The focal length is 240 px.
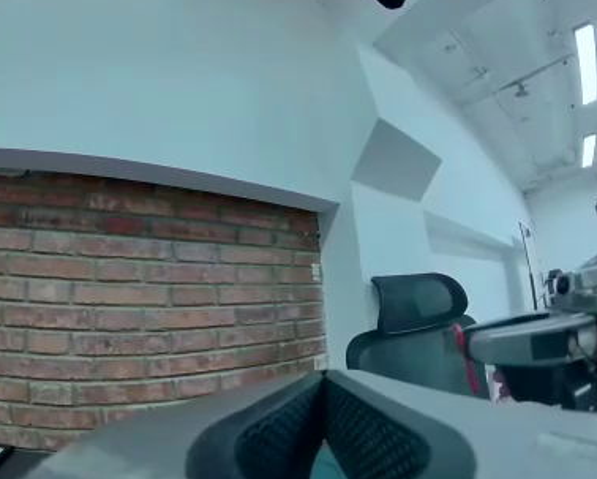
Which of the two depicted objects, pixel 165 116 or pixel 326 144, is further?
pixel 326 144

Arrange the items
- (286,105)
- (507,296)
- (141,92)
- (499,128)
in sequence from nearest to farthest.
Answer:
(141,92), (286,105), (507,296), (499,128)

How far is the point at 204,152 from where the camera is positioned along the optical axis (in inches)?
20.87

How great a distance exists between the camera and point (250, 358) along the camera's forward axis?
0.599 meters

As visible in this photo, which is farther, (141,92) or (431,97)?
(431,97)

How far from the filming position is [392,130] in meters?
0.644

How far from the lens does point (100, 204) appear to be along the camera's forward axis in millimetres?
489

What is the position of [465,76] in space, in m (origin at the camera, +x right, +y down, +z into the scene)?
(1.606, -1.622, 1.772)

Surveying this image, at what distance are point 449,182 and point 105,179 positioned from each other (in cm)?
164.8

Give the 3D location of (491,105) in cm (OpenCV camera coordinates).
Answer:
(214.3, -153.8, 200.3)

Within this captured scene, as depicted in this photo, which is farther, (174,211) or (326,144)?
(326,144)

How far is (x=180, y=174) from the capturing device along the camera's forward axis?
516 mm

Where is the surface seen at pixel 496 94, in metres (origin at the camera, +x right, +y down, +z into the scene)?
(2.097, -1.593, 1.856)

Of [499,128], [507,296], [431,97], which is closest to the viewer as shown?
[431,97]

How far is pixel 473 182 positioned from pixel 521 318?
187.4cm

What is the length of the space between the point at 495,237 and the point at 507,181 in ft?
5.436

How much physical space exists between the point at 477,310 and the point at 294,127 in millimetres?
1721

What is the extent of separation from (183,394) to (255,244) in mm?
440

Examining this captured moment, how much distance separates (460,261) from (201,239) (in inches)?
61.80

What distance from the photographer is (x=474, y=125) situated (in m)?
2.263

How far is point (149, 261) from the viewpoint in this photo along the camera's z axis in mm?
529

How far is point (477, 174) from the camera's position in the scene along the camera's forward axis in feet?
5.676

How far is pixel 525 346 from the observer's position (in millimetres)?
162
